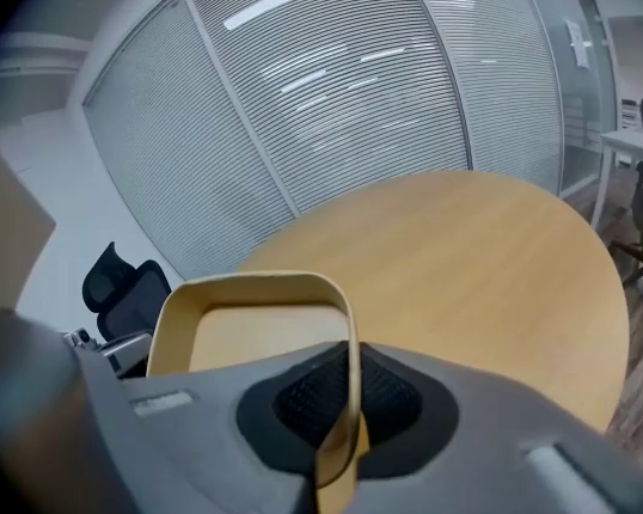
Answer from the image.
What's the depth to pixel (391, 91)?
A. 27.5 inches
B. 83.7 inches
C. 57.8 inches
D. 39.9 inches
A. 27.5 inches
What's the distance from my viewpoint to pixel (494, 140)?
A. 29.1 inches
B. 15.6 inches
A. 29.1 inches
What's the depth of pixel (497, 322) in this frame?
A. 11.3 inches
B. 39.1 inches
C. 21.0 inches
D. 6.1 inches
D. 6.1 inches
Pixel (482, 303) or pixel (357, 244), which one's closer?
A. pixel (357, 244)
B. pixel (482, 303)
B. pixel (482, 303)
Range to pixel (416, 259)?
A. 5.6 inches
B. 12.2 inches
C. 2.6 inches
B. 12.2 inches
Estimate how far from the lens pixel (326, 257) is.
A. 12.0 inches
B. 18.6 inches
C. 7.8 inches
B. 18.6 inches
